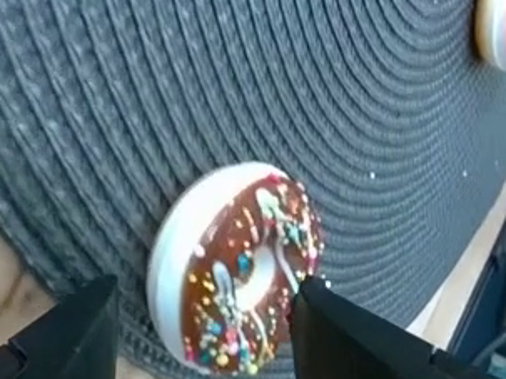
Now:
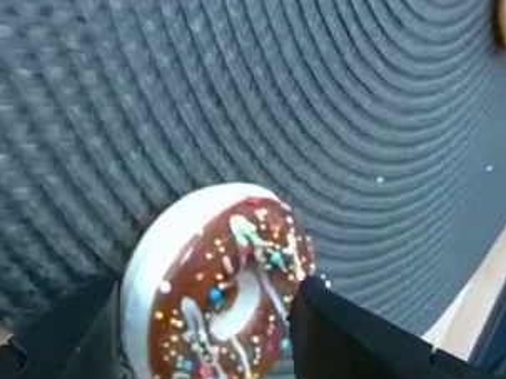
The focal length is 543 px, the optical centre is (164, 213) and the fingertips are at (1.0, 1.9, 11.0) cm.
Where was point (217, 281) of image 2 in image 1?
[245, 248]
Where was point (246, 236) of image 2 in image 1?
[270, 208]
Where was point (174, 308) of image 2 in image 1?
[207, 271]
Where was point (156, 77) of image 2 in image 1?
[188, 62]
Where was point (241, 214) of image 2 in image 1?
[265, 188]
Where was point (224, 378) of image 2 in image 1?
[246, 344]
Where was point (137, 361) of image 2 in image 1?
[169, 325]
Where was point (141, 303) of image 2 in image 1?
[173, 269]
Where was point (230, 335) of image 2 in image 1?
[249, 307]
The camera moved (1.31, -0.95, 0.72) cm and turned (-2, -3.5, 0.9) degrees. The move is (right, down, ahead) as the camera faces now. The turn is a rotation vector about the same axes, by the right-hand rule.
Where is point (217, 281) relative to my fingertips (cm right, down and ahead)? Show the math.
Same point in image 1: (245, 248)
Lens distortion: small
With the camera's turn undone = (245, 248) rotated by (2, 3.5, -0.9) degrees = (280, 228)
Shift in x = 280 - 217 = 63 px
Pixels from centre = 280 - 164 = 116 px
Depth = (focal length * move right - pixels from centre * move ahead) / shift = (543 * 1.31 - 116 * 0.72) / 63 = (711.33 - 83.52) / 63 = 627.81 / 63 = 10.0 cm
Right of the camera = (x - centre x) * depth / focal length = (217 - 164) * 10.0 / 543 = 1.0 cm
Down from the camera = (y - centre y) * depth / focal length = (281 - 213) * 10.0 / 543 = 1.3 cm
From the fingertips = (right, down, depth) - fingertips = (1.0, 1.3, 10.0) - (1.0, 1.9, 11.0) = (0.0, -0.6, -1.0) cm
Is that point where the fingertips would close? yes
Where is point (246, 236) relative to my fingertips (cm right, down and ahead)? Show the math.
Same point in image 1: (270, 208)
Lens distortion: small
With the camera's turn undone = (270, 208) rotated by (2, 3.5, -0.9) degrees = (305, 187)
Shift in x = 305 - 246 = 59 px
Pixels from centre = 305 - 164 = 141 px
Depth = (focal length * move right - pixels from centre * move ahead) / shift = (543 * 1.31 - 141 * 0.72) / 59 = (711.33 - 101.52) / 59 = 609.81 / 59 = 10.3 cm
Right of the camera = (x - centre x) * depth / focal length = (246 - 164) * 10.3 / 543 = 1.6 cm
Down from the camera = (y - centre y) * depth / focal length = (236 - 213) * 10.3 / 543 = 0.4 cm
From the fingertips = (right, down, depth) - fingertips = (1.6, 0.4, 10.3) - (1.0, 1.9, 11.0) = (0.6, -1.5, -0.7) cm
Is that point where the fingertips would close? maybe
